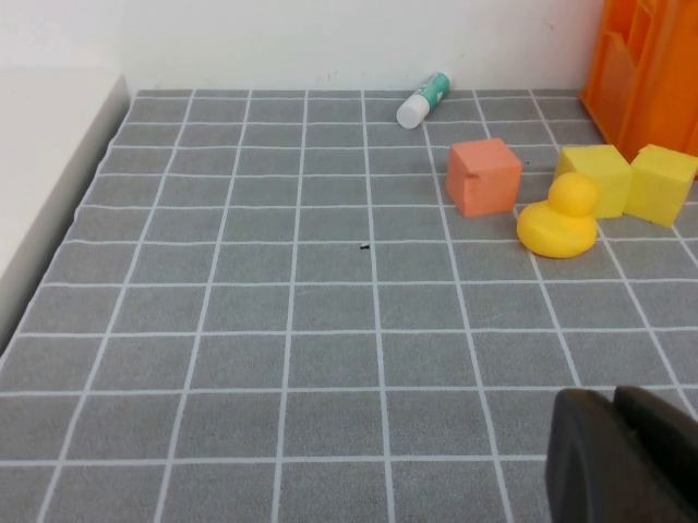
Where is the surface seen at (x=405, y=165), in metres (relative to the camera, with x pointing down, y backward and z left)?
(-0.080, -0.499, -0.046)

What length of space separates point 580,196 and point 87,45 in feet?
1.39

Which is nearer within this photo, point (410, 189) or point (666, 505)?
point (666, 505)

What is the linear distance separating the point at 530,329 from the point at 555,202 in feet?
0.30

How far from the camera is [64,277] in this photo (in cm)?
40.2

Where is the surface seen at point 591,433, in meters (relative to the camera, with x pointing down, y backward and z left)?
(0.023, -0.093, -0.035)

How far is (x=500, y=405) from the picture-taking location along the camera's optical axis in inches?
12.93

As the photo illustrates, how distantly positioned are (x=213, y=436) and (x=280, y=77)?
14.51 inches

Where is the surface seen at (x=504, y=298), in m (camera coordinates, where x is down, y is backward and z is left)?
(0.016, -0.387, -0.094)

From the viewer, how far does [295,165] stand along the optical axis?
0.50 meters

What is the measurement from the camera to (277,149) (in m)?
0.52

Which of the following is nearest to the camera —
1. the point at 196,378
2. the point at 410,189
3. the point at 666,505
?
the point at 666,505

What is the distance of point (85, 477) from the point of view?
11.75 inches

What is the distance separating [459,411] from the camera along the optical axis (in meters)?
0.33

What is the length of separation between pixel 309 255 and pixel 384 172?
0.11m

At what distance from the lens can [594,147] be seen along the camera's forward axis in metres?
0.44

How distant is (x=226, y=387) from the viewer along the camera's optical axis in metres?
0.34

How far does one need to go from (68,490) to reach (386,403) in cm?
15.1

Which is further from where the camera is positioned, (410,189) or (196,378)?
(410,189)

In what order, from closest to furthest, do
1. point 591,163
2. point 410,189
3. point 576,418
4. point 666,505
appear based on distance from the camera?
point 666,505 → point 576,418 → point 591,163 → point 410,189

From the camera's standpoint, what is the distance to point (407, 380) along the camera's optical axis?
0.34 m

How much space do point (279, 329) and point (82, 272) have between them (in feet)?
0.44

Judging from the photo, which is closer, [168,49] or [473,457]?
[473,457]
